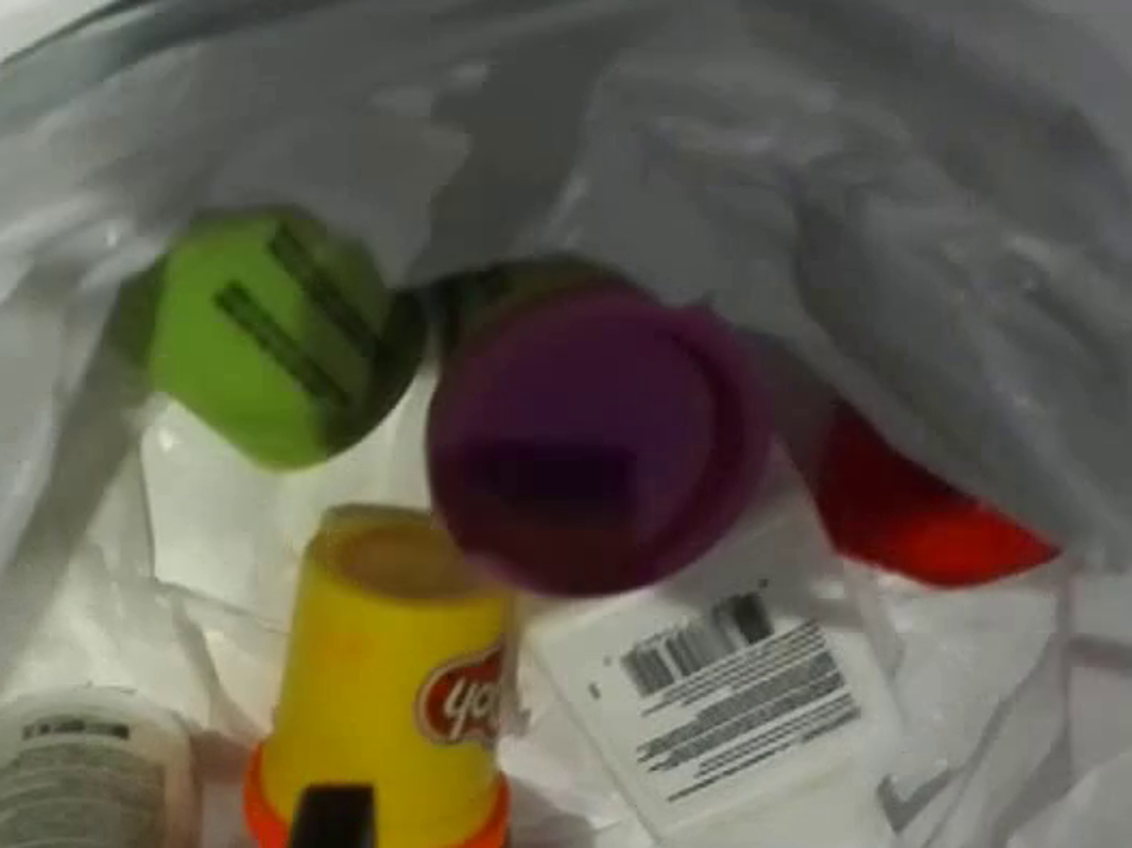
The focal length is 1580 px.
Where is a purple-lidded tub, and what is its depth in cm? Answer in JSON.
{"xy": [599, 444], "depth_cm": 23.4}
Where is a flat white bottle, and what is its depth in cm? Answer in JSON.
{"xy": [726, 713], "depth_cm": 29.2}
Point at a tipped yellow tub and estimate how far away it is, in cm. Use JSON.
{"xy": [388, 681], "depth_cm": 26.9}
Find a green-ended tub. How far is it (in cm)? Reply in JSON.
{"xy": [267, 338], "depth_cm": 21.8}
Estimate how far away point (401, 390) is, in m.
0.24
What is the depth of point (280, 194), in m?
0.18
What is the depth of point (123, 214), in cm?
18.3
